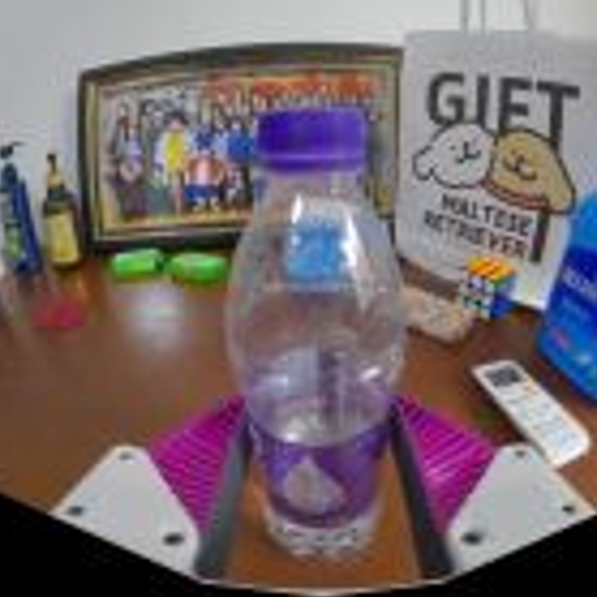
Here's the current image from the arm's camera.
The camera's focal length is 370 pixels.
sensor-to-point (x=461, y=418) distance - 11.1 inches
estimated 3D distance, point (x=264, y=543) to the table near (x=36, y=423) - 9.3 inches
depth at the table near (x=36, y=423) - 10.7 inches
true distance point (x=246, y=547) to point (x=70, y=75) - 32.1 inches
